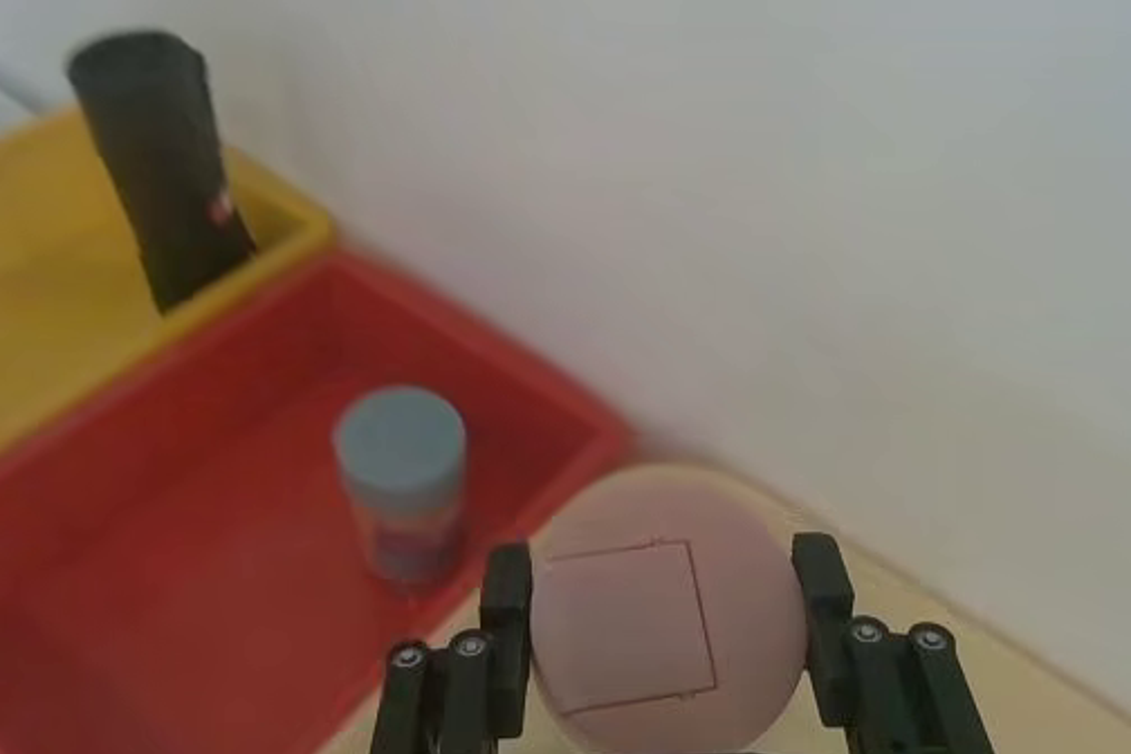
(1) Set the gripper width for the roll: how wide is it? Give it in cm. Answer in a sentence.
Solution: I'd say 4.7 centimetres.
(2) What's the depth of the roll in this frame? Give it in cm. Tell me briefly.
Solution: Approximately 36.5 centimetres.
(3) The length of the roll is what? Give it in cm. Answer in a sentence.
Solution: That's around 10.9 centimetres.
